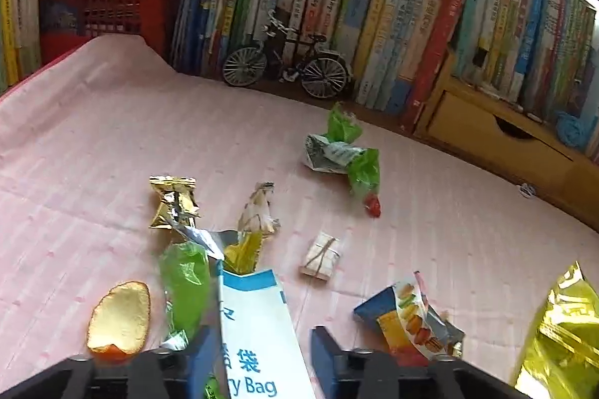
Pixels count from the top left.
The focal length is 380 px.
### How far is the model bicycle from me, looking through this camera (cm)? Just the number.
47.3

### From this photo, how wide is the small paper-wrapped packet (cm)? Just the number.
2.6

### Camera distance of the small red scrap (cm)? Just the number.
35.4

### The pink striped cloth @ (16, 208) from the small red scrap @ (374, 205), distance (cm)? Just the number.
33.9

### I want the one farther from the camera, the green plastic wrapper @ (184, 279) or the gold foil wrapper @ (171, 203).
gold foil wrapper

